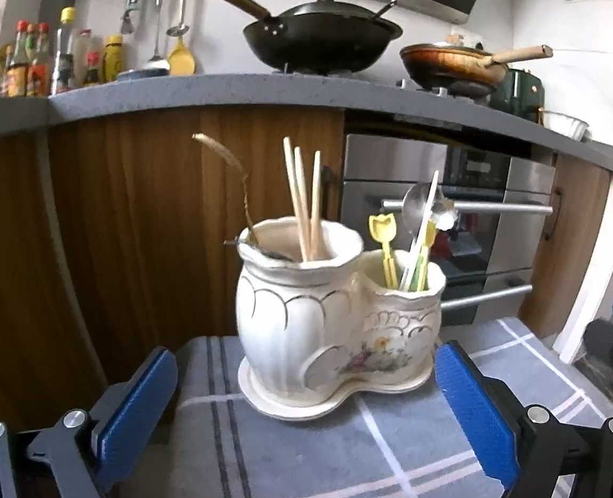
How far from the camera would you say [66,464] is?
4.4 cm

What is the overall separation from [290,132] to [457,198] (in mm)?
351

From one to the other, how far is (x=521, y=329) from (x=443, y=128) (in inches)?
18.02

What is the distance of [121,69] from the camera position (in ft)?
2.448

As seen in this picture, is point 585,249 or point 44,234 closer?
point 44,234

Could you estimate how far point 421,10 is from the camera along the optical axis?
90.6 centimetres

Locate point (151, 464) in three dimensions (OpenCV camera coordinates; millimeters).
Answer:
(-121, 166, 193)

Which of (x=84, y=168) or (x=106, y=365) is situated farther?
(x=106, y=365)

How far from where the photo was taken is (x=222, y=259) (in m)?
0.513

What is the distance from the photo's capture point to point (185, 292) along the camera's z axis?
517 millimetres

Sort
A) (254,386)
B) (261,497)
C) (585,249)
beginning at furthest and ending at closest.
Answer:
(585,249), (254,386), (261,497)

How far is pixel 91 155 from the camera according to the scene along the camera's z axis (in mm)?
390

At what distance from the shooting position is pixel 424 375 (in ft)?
0.902

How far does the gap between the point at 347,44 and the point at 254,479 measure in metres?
0.737

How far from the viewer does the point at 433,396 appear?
0.278m

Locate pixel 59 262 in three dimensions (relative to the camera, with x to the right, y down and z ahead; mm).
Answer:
(-399, 19, 420)

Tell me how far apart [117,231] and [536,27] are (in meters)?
1.626

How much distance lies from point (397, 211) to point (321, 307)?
0.354m

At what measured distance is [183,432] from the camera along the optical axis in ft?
0.745

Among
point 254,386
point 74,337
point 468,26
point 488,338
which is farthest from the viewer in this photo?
point 468,26

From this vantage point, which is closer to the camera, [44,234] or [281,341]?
[281,341]

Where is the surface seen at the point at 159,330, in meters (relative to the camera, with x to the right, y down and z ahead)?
(-0.264, 0.144, 0.531)

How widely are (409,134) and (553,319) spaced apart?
36.26 inches
